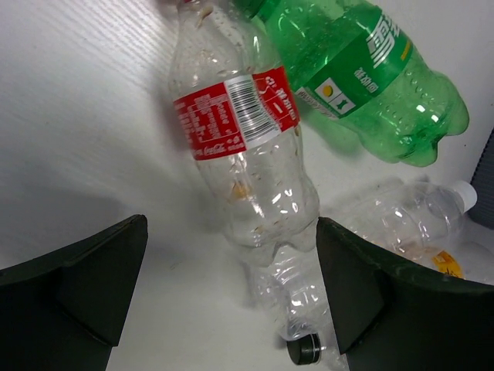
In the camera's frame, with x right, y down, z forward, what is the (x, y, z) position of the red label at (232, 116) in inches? (-0.1, -1.2, 5.1)
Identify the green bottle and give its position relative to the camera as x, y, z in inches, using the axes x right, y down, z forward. (2.3, -2.5, 6.1)
